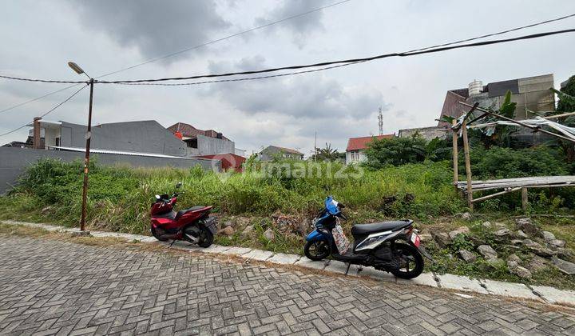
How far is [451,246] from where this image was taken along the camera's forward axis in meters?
4.11

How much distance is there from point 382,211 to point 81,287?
5.36m

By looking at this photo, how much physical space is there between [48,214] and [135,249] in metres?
5.52

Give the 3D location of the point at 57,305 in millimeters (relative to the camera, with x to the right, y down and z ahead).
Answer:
(-2776, 1650, 2998)

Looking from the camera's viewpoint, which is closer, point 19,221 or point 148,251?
point 148,251

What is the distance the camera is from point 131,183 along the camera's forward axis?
948 cm

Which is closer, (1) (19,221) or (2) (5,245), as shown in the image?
(2) (5,245)

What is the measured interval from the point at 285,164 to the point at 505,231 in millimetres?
5617

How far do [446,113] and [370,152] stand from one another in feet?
44.9

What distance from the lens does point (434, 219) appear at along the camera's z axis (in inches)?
205

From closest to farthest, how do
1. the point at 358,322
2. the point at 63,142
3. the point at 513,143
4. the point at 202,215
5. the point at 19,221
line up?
the point at 358,322 → the point at 202,215 → the point at 19,221 → the point at 513,143 → the point at 63,142

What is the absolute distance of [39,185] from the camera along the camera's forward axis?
31.7 ft

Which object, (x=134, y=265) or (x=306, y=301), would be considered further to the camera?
(x=134, y=265)

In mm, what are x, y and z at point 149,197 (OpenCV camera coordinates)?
(-4016, 850, 7254)

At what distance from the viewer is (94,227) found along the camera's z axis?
6906 mm

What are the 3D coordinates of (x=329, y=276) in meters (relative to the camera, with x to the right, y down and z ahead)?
(0.62, 1.60, 3.67)

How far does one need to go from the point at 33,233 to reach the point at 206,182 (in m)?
4.55

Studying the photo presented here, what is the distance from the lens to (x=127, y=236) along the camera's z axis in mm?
6137

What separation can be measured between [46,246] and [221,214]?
3818mm

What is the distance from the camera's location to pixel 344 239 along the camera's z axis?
3977 mm

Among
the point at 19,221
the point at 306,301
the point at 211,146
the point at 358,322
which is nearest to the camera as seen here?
the point at 358,322

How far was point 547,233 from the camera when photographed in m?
4.12

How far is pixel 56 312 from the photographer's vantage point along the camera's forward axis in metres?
2.84
